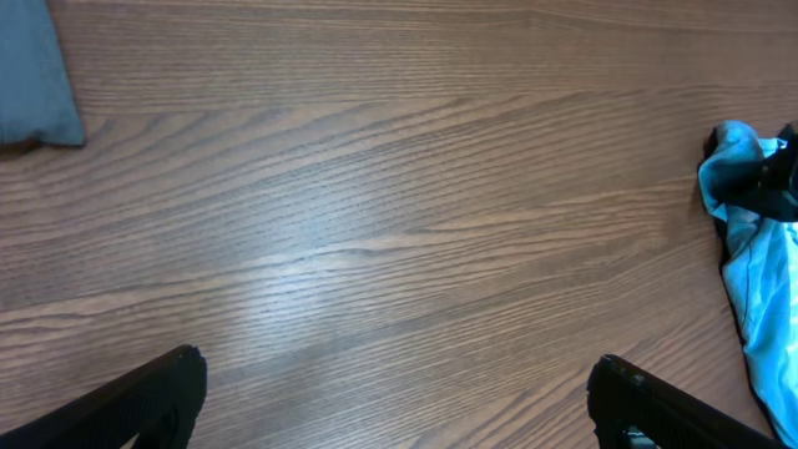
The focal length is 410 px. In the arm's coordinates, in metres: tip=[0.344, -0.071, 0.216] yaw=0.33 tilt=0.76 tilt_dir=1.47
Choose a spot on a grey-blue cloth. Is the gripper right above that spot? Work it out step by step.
Grey-blue cloth: pixel (40, 117)
Where the gripper would land: (287, 330)
Error right in the image ≈ -0.157 m
Error up in the image ≈ 0.127 m
Image right, in the arm's axes = (cos(yaw), sin(yaw)) = (cos(0.33), sin(0.33)) = (0.946, 0.324)
Image up, in the arm's axes = (-sin(yaw), cos(yaw)) = (-0.324, 0.946)
Move = error right × image right + error up × image up = -0.157 × (0.946, 0.324) + 0.127 × (-0.324, 0.946) = (-0.190, 0.069) m
Goal = tip + move = (0.344, -0.071) + (-0.190, 0.069) = (0.154, -0.002) m
Distance to move = √((-0.190)² + 0.069²) = 0.202 m
Lined up (within 0.02 m)? 0.202 ≥ 0.02, so no
